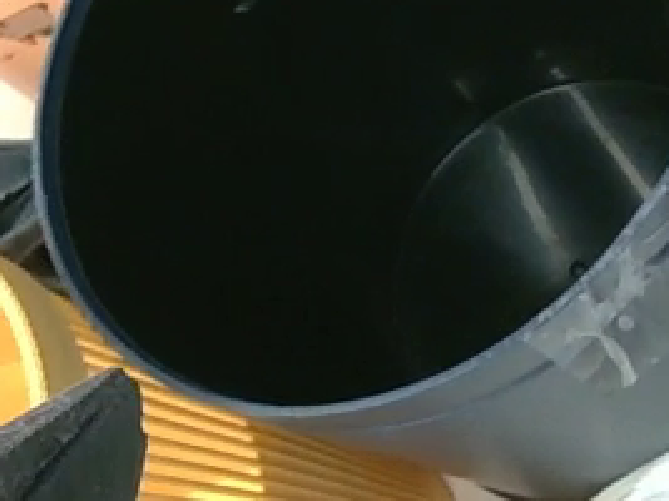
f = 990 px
i need the depth for the spot at pixel 424,472
1: 461 millimetres 2: 4610 millimetres 3: 2140 millimetres 4: 994 millimetres
Answer: 1
Work out how far the spot at pixel 216,259 is from the spot at pixel 419,299.
1: 42 millimetres 2: 267 millimetres 3: 78 millimetres 4: 144 millimetres
Answer: 4
What's the camera depth reading for the spot at pixel 419,299?
1: 508 millimetres 2: 931 millimetres 3: 278 millimetres 4: 152 millimetres
Answer: 1
What distance is the spot at pixel 264,344 from the camera at?
1: 387 millimetres 2: 266 millimetres
Answer: 1
Judging from the image, how far is the spot at pixel 424,472 from the spot at pixel 264,344?
1: 122 millimetres 2: 211 millimetres 3: 71 millimetres
Answer: 1
